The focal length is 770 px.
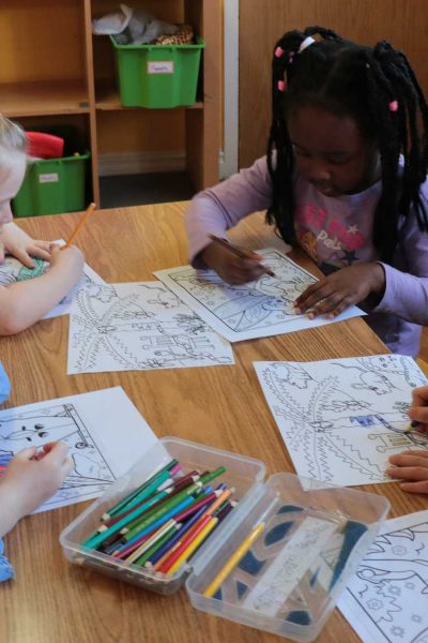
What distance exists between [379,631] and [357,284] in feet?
2.09

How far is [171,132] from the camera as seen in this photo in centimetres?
348

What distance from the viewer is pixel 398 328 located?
1.40m

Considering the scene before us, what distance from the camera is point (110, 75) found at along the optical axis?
323 centimetres

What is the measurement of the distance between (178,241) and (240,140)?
7.08 ft

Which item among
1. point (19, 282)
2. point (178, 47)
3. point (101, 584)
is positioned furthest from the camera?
point (178, 47)

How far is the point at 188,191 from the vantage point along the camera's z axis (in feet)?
10.9

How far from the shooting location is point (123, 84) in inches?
110

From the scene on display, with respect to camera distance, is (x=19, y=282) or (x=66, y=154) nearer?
(x=19, y=282)

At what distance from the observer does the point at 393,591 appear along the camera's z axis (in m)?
0.68

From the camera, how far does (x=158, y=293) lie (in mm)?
1249

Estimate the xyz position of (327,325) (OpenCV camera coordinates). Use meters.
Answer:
(0.17, 0.01, 1.15)

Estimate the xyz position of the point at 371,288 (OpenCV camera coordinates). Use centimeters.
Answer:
(25, -5, 120)

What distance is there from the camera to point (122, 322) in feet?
3.80

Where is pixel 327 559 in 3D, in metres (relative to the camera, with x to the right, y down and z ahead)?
(0.10, 0.22, 0.70)

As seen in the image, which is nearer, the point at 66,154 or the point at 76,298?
the point at 76,298

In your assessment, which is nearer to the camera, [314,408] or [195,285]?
[314,408]

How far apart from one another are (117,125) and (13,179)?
2.40m

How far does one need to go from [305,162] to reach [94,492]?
683 mm

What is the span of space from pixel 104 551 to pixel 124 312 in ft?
1.76

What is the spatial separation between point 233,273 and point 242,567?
0.65 meters

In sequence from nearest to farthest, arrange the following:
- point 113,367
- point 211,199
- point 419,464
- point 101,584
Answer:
point 101,584, point 419,464, point 113,367, point 211,199

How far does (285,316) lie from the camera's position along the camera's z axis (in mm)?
1172
